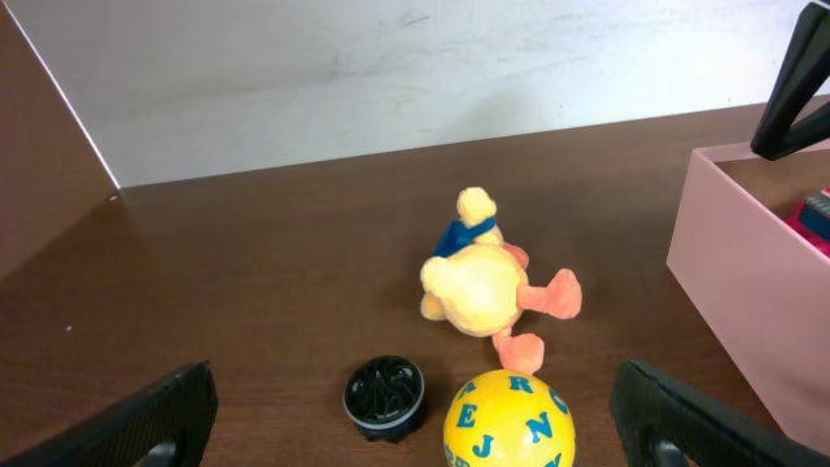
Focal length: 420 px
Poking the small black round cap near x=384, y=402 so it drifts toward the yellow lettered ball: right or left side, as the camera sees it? left
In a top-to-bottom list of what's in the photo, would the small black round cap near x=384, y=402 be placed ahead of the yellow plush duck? no
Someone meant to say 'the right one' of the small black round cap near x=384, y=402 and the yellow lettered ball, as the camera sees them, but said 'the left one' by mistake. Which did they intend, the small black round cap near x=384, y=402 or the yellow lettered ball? the yellow lettered ball
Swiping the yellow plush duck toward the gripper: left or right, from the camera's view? left
